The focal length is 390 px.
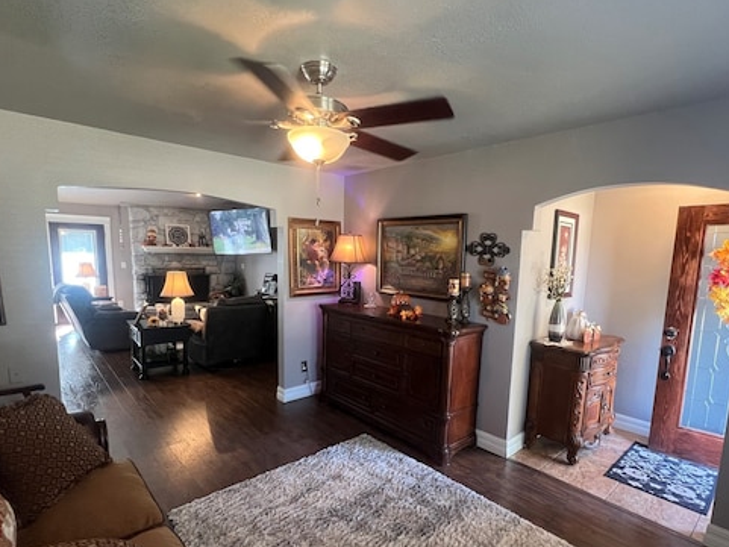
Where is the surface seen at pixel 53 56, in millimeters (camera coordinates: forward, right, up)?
(1948, -1415, 974)

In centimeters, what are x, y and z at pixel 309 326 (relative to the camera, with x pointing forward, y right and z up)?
(433, -59, -61)

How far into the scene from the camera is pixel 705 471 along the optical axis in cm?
283

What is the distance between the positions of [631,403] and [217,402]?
411cm

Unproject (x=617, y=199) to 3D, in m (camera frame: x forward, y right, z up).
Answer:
(3.60, 2.30, 0.65)

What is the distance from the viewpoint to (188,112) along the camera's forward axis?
2.62 m

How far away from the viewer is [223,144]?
334cm

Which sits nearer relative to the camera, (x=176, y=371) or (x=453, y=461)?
(x=453, y=461)

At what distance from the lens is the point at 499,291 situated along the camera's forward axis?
306 centimetres

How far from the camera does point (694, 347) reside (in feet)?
10.2

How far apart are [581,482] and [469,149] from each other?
2683 millimetres

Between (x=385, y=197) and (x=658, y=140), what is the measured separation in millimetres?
2242

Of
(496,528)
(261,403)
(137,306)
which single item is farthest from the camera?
(137,306)

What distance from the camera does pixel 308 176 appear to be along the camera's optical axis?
4171mm

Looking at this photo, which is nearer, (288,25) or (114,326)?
(288,25)

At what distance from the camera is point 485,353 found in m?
3.19

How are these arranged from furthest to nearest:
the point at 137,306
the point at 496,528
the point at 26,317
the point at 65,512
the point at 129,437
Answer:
the point at 137,306 > the point at 129,437 > the point at 26,317 > the point at 496,528 > the point at 65,512

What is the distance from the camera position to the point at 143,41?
1.78 meters

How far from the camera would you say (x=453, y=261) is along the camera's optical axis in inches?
135

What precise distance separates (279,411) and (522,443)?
230cm

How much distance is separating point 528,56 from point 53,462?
271cm

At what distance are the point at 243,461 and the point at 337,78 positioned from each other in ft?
8.78
